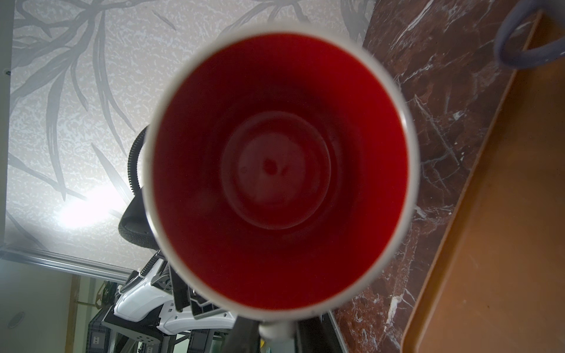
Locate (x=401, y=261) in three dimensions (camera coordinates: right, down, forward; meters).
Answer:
(0.162, 0.100, 0.255)

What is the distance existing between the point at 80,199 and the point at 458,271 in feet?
3.038

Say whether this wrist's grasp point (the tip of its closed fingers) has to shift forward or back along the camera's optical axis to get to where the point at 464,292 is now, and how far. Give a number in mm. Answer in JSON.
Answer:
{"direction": "forward", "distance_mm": 83}

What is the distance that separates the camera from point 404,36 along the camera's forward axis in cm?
37.0

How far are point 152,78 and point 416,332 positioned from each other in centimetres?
77.4

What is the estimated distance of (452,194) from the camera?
0.214 metres

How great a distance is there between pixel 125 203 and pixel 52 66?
415 millimetres

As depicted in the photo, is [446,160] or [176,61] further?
[176,61]

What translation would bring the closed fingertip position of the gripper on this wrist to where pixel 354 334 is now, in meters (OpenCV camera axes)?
(0.123, 0.174, 0.210)

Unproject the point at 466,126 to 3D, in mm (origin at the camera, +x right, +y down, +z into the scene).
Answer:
(210, -53, 217)

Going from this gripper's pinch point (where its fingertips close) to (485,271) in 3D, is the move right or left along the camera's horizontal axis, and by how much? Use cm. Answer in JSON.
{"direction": "right", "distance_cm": 17.8}

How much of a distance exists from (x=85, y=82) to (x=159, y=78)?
208mm

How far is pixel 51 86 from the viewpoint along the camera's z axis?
1.892 feet

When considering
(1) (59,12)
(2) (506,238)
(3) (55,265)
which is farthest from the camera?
(3) (55,265)

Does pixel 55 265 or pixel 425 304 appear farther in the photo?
pixel 55 265

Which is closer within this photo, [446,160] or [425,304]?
[425,304]

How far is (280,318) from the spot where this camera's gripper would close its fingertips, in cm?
4.0

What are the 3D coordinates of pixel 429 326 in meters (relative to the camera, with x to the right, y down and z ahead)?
(0.156, 0.139, 0.199)

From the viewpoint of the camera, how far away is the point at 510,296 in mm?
149

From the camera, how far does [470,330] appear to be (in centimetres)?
16.7

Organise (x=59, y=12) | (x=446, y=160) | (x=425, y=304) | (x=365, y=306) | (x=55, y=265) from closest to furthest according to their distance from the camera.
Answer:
(x=425, y=304) < (x=446, y=160) < (x=365, y=306) < (x=59, y=12) < (x=55, y=265)

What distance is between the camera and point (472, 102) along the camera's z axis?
21.8 cm

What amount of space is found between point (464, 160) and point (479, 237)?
3.04 inches

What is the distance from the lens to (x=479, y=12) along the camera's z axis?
23.6 cm

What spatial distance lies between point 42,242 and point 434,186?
107.1 centimetres

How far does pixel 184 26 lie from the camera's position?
0.574 m

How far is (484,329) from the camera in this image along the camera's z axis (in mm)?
159
